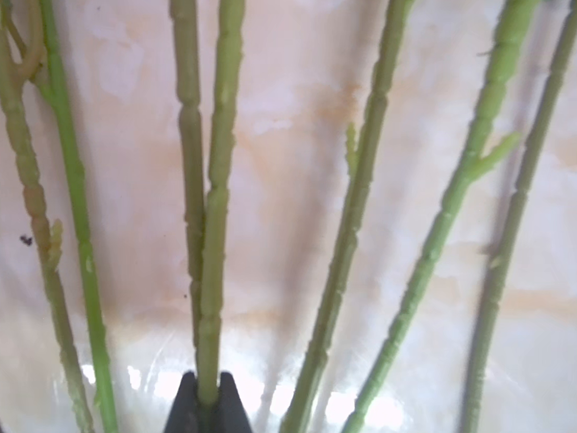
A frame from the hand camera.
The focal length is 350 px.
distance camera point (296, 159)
5 inches.
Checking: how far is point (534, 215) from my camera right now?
6 inches.
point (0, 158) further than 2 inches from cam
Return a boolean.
True
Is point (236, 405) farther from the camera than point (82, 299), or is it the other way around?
Point (82, 299).
